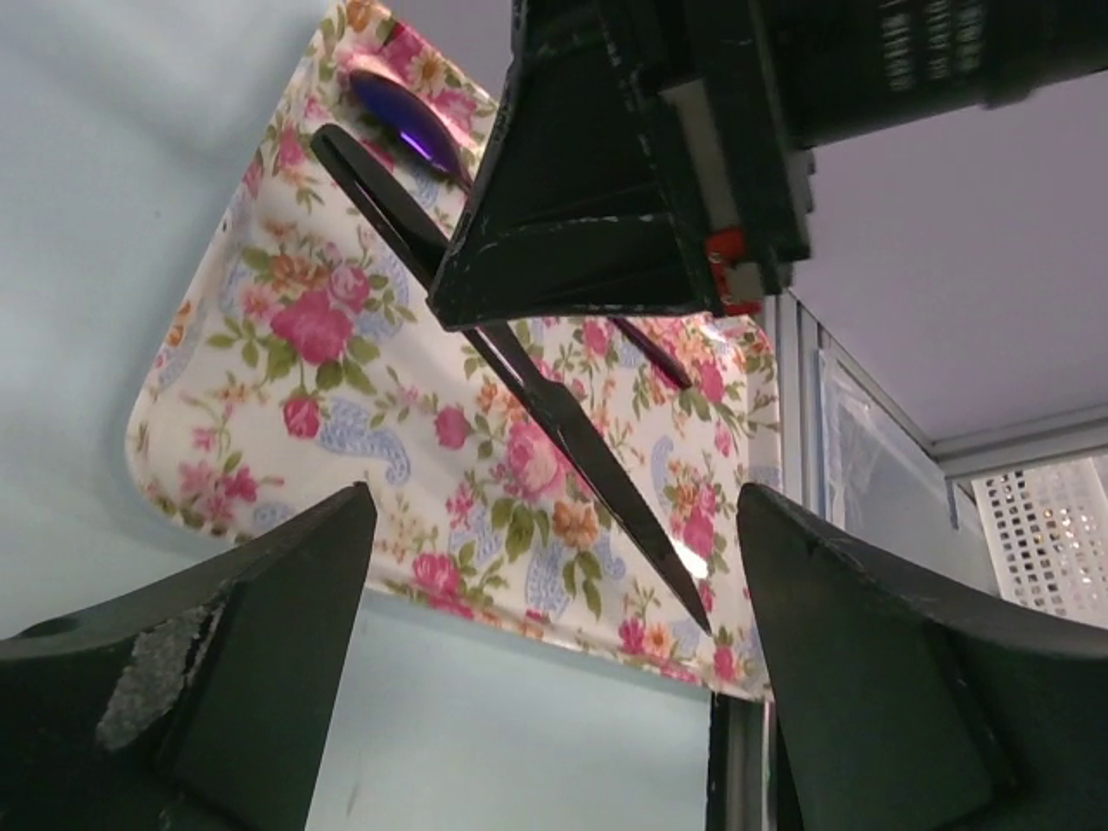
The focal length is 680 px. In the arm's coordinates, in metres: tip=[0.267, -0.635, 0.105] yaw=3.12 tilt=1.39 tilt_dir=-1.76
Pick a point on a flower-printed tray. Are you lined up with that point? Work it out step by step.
Flower-printed tray: at (305, 376)
Where the gripper would land if lowered straight down: (362, 568)
Gap right in the picture ≈ -0.028 m
Gap up in the picture ≈ 0.054 m
Picture right, in the arm's axes = (cos(yaw), sin(yaw)) = (cos(3.12), sin(3.12)) = (-1.000, 0.022)
Picture up, in the arm's axes = (-sin(yaw), cos(yaw)) = (-0.022, -1.000)
Move = gap right × picture right + gap up × picture up = -0.028 × (-1.000, 0.022) + 0.054 × (-0.022, -1.000) = (0.027, -0.055) m
Target = tip + move = (0.267, -0.635) + (0.027, -0.055) = (0.294, -0.690) m
Distance to move = √(0.027² + (-0.055)²) = 0.061 m
Lined up (within 0.02 m)? 0.061 ≥ 0.02, so no
